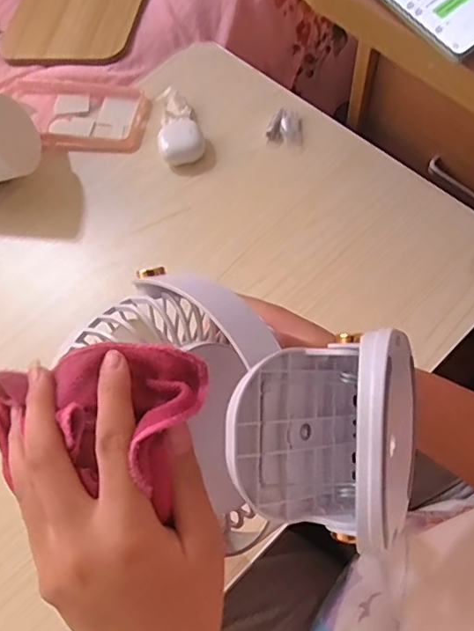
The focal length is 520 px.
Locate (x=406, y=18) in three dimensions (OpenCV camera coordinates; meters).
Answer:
(0.129, -0.222, 0.411)

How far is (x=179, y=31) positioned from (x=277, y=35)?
0.137m

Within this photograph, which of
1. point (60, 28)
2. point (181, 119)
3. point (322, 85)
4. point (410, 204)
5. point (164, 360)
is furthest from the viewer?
point (322, 85)

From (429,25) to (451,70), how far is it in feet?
0.118

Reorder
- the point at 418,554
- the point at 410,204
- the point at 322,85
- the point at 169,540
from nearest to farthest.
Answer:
the point at 169,540 < the point at 418,554 < the point at 410,204 < the point at 322,85

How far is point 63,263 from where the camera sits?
551mm

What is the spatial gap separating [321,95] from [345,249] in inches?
14.53

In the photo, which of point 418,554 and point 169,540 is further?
point 418,554

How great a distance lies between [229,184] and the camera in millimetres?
575

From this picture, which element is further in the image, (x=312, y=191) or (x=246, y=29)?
(x=246, y=29)

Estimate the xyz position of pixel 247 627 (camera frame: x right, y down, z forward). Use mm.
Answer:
(9, 278, 435)

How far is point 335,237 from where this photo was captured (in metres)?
0.545

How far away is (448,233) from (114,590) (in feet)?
1.402

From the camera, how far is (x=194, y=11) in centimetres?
68.1

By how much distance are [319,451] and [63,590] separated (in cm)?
13.0

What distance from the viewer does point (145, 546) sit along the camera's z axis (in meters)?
0.218

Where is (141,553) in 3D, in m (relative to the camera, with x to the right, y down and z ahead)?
(-0.041, 0.102, 0.216)

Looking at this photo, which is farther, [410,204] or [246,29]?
[246,29]

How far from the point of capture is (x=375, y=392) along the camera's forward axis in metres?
0.182

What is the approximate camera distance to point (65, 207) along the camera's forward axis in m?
0.582

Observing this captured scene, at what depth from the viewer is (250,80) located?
0.618 metres

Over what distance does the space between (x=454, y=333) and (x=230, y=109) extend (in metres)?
0.344

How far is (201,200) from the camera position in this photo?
57.5 cm
